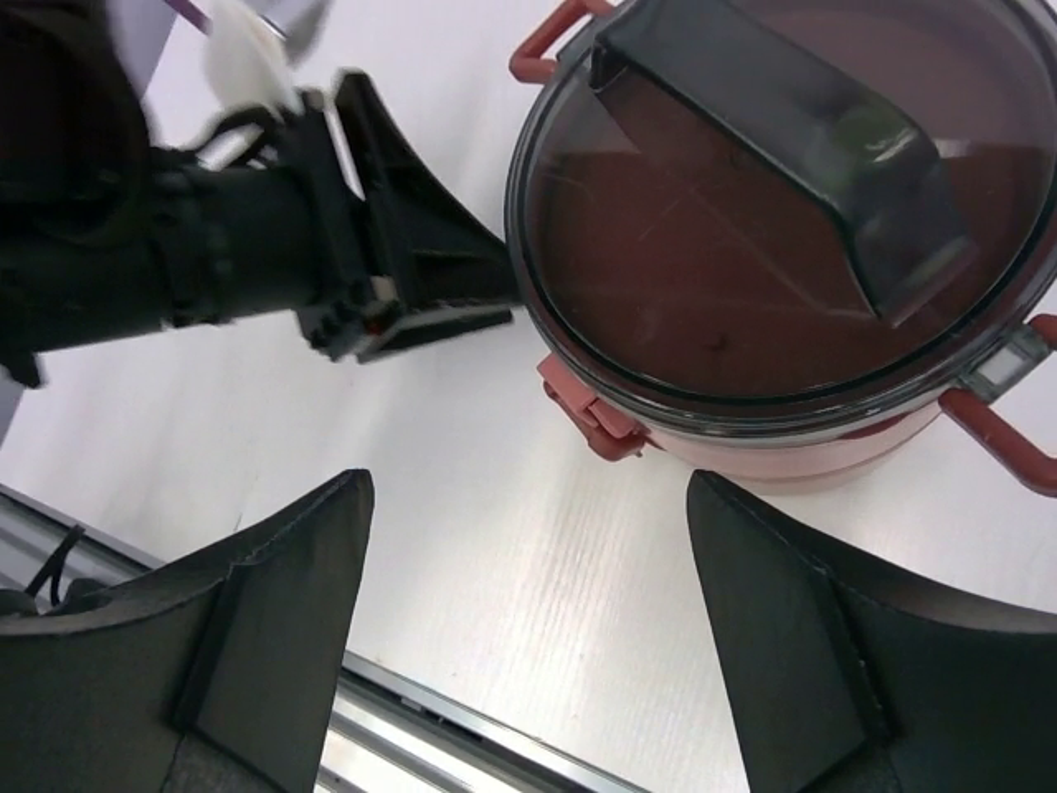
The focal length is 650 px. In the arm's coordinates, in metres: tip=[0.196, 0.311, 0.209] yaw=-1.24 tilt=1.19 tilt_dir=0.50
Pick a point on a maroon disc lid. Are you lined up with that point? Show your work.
Maroon disc lid: pixel (772, 194)
Spot straight below the gripper: (685, 541)
Gap right in the image ≈ 0.060 m
Gap up in the image ≈ 0.070 m
Image right, in the arm's axes = (cos(yaw), sin(yaw)) = (cos(-1.24), sin(-1.24)) = (0.325, -0.946)
Image up, in the arm's axes = (-sin(yaw), cos(yaw)) = (0.946, 0.325)
Move = gap right * image right + gap up * image up = 0.060 * (0.325, -0.946) + 0.070 * (0.946, 0.325) = (0.086, -0.034) m
New position = tip + move = (0.196, 0.311) + (0.086, -0.034) = (0.282, 0.277) m
Length of the move = sqrt(0.086^2 + (-0.034)^2) = 0.092 m
Lined up (within 0.02 m)? 0.092 >= 0.02, so no
